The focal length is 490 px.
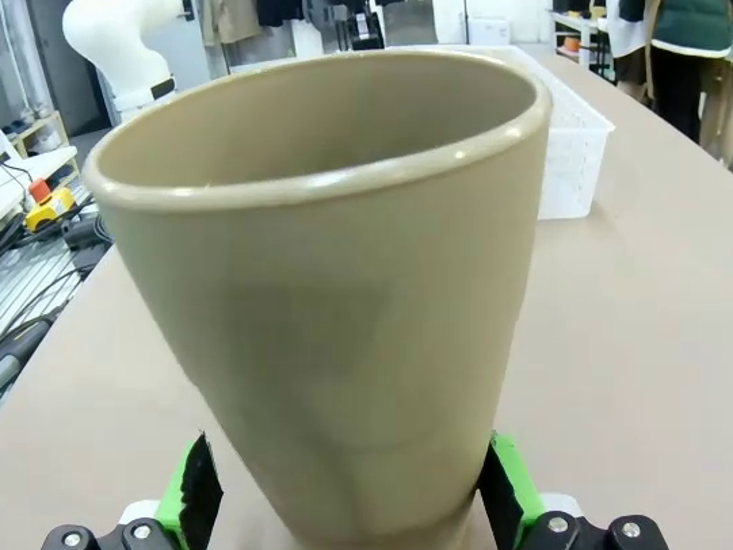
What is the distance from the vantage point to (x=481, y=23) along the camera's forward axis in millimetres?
3426

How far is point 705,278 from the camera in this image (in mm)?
270

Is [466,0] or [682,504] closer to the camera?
[682,504]

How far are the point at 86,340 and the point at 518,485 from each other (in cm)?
29.0

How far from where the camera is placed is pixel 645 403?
0.669ft

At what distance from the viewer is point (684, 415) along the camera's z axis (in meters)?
0.19

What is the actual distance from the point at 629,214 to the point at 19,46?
4.23 meters

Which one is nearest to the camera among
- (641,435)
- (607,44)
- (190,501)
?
(190,501)

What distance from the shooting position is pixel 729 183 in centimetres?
37.6

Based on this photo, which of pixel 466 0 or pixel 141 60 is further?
pixel 466 0

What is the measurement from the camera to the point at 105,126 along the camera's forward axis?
4.36m

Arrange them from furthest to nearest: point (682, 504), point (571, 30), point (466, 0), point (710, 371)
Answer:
point (466, 0), point (571, 30), point (710, 371), point (682, 504)

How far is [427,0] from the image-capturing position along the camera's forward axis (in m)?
3.49

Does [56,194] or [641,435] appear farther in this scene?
[56,194]

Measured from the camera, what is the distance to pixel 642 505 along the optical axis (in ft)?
0.53

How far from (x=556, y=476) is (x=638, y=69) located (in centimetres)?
220.9

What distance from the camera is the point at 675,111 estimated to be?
155.6 cm

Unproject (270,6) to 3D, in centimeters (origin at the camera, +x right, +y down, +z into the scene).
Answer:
(-74.6, -213.3, 342.9)

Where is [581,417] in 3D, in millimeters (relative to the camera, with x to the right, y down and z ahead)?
(99, 65, 204)

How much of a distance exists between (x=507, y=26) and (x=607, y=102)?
11.271ft

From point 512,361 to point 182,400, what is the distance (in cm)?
17.3

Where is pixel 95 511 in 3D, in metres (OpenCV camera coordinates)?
(-0.126, 0.109, 0.185)

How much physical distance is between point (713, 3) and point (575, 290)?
174.5 cm
